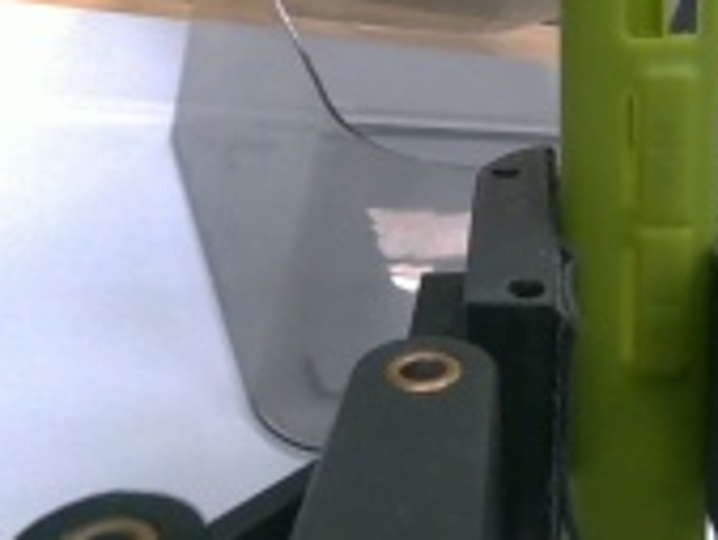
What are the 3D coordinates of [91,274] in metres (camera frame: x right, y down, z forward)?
(-0.076, 0.000, 0.288)

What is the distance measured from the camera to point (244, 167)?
261 mm

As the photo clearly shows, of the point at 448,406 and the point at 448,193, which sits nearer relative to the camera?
the point at 448,406

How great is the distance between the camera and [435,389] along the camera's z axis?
7.2cm

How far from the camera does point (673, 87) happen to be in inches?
3.17

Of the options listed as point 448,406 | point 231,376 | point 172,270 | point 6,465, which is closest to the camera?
point 448,406

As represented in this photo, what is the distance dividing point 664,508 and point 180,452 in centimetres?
17.4

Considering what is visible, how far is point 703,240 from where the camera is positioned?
0.275ft

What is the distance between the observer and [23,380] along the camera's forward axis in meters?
0.253

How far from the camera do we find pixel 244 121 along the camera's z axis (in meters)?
0.260

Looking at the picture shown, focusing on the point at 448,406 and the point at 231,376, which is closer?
the point at 448,406

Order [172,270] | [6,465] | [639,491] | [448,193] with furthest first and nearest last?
1. [172,270]
2. [6,465]
3. [448,193]
4. [639,491]

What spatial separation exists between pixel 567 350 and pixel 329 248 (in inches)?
5.25

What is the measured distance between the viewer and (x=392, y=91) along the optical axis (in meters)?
0.399

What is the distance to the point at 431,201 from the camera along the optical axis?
0.205 metres

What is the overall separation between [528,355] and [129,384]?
19.6 centimetres

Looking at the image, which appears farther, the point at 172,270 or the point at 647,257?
the point at 172,270

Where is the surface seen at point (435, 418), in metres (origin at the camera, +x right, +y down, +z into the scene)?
(0.006, 0.011, 0.068)

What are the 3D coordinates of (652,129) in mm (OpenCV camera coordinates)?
(27, -13, 82)

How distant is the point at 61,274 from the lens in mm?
285

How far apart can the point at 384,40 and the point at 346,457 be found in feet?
1.068

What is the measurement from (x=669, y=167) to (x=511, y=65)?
334 mm
